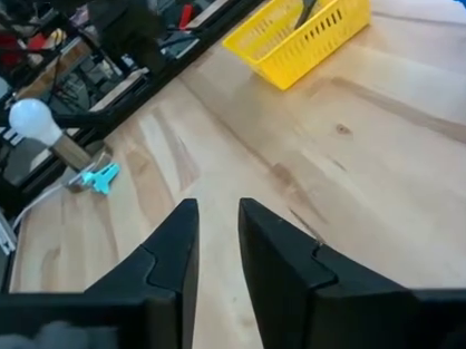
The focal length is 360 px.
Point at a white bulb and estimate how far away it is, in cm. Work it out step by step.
Pixel: (32, 124)
Opposite edges: (12, 108), (61, 133)
Span in pixels = √((61 - 12)² + (133 - 108)²) = 55 px
Actual span ≈ 7.7 cm
Depth = focal length · actual span / span in pixels = 360 · 7.7 / 55 = 50.4 cm
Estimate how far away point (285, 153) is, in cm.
35.2
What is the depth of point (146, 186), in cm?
46.4
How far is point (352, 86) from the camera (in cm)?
35.5
